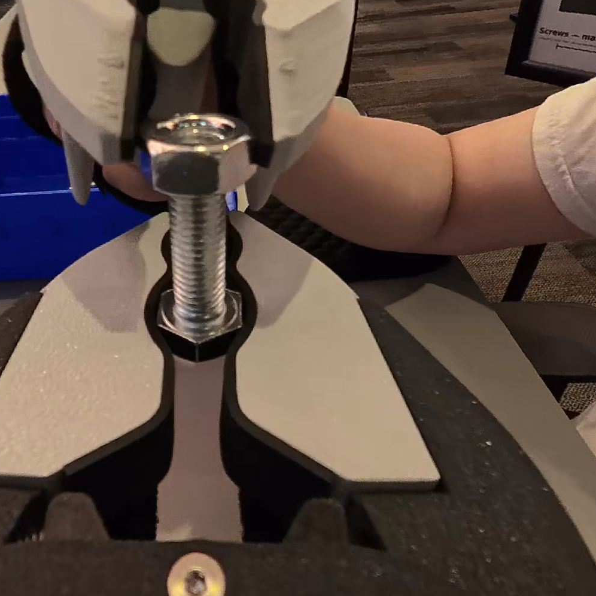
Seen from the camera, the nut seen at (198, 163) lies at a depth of six centimetres.
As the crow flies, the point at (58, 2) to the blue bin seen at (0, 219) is thirty-four centimetres.
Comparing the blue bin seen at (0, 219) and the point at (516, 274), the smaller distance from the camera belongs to the blue bin seen at (0, 219).
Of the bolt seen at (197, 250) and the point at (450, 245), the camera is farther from the point at (450, 245).
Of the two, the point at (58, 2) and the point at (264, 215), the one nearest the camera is the point at (58, 2).
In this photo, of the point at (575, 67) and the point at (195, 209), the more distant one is the point at (575, 67).
